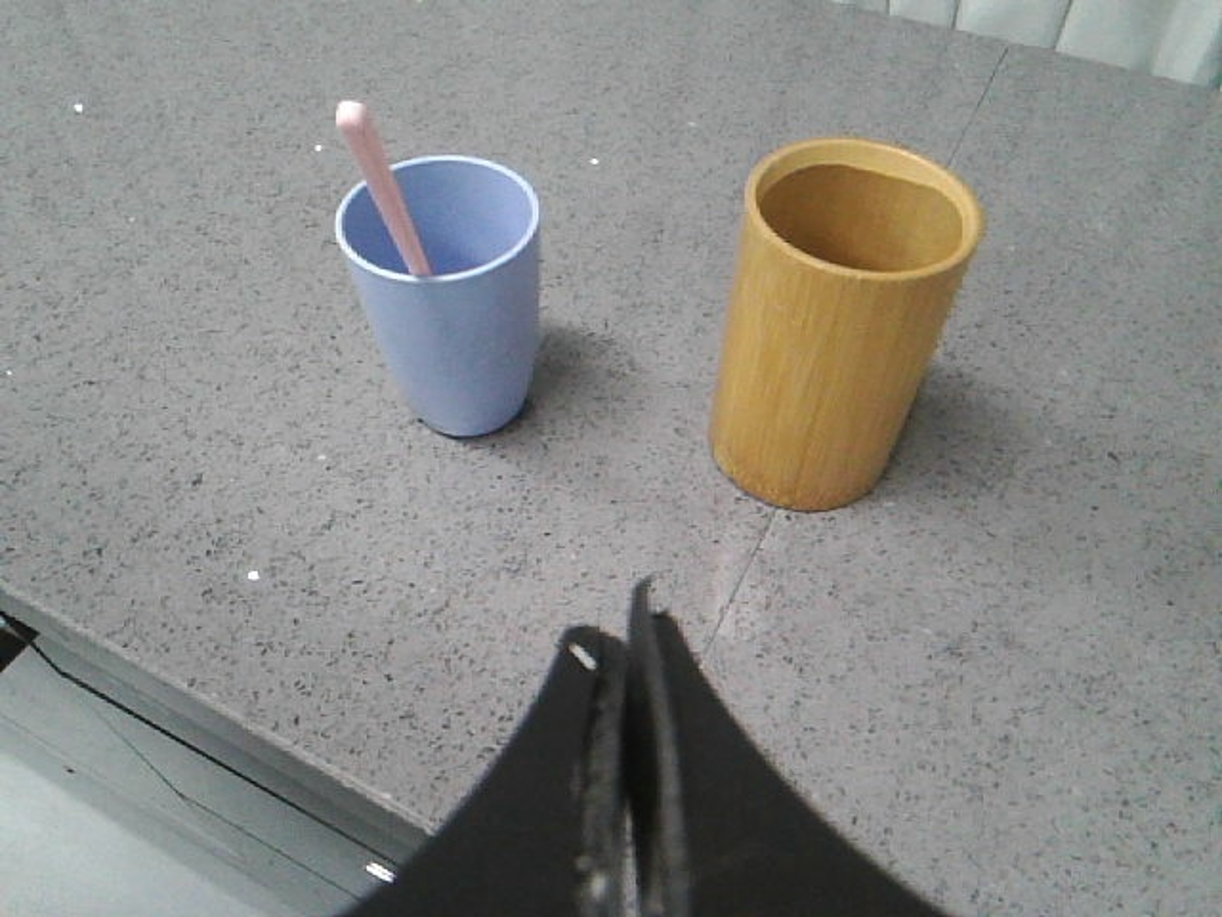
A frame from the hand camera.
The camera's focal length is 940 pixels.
- What's the 3D distance the cup at <455, 333> to the tan bamboo holder at <860, 239>, in meters? Reply in plain English.
- Estimated: 0.166 m.
- Need to know how long the tan bamboo holder is before moving on. (Unit: meters) Reply in plain English.
- Approximately 0.148 m.
- Do you know how wide the cup at <455, 333> is, in meters? Reply in plain English.
- Approximately 0.070 m.
- real length of the cup at <455, 333>, in meters? Reply in plain English.
- That's around 0.116 m.
- Tell me if the tan bamboo holder would slide into a 0.1 m opening without touching the sides. Write 1 for yes and 0 for no.
- 1
